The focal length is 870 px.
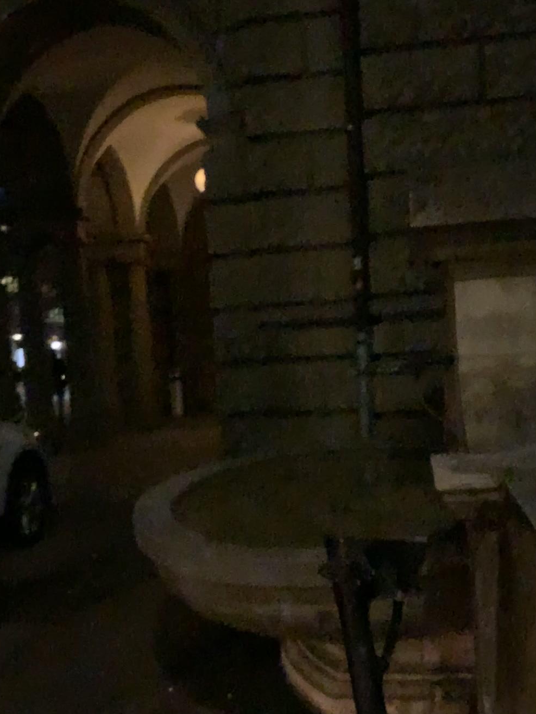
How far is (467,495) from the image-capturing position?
2.49m

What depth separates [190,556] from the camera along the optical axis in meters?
3.06

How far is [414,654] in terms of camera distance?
10.5 feet

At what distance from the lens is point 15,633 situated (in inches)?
181

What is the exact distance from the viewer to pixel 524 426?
10.1 feet

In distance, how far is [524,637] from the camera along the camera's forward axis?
2396 millimetres

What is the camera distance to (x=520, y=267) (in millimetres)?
3187

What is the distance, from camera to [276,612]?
9.00 feet

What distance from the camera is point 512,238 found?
125 inches
